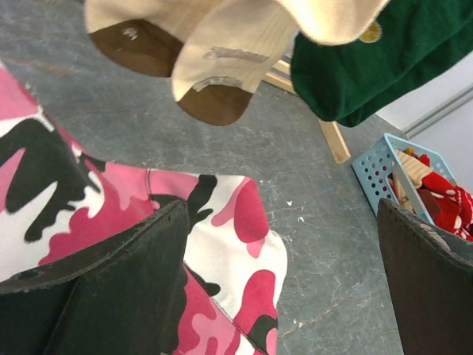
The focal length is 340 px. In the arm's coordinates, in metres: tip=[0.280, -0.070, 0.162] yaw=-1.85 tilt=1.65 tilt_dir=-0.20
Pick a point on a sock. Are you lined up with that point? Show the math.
Sock: at (448, 11)
Going straight down, the gripper lands at: (130, 318)
Error right in the picture ≈ 0.055 m
Error up in the picture ≈ 0.130 m
Picture right, in the arm's axes = (cos(yaw), sin(yaw)) = (cos(-1.85), sin(-1.85)) = (-0.276, -0.961)
Picture up, in the arm's axes = (-sin(yaw), cos(yaw)) = (0.961, -0.276)
Move = error right × picture right + error up × picture up = 0.055 × (-0.276, -0.961) + 0.130 × (0.961, -0.276) = (0.110, -0.089) m
New position = tip + move = (0.280, -0.070) + (0.110, -0.089) = (0.390, -0.159) m
Distance to move = √(0.110² + (-0.089)²) = 0.141 m
Lined up (within 0.02 m)? 0.141 ≥ 0.02, so no
